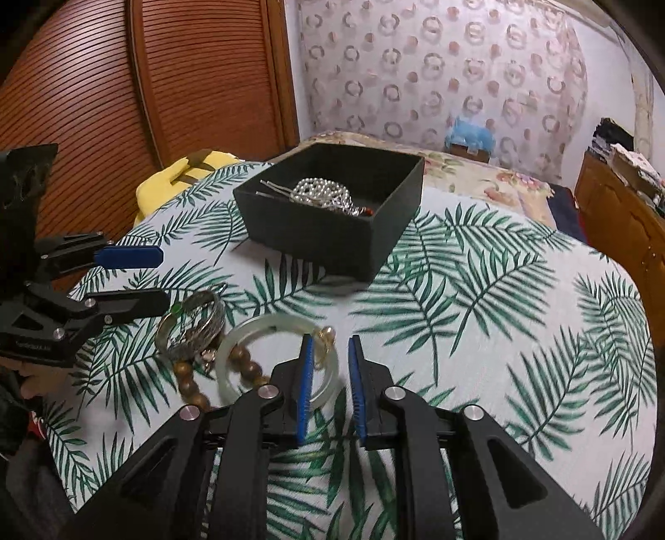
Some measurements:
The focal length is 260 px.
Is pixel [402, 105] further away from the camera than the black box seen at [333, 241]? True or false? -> True.
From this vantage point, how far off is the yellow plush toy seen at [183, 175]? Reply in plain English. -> 60.0 centimeters.
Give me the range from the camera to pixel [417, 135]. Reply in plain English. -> 171.3 centimeters from the camera.
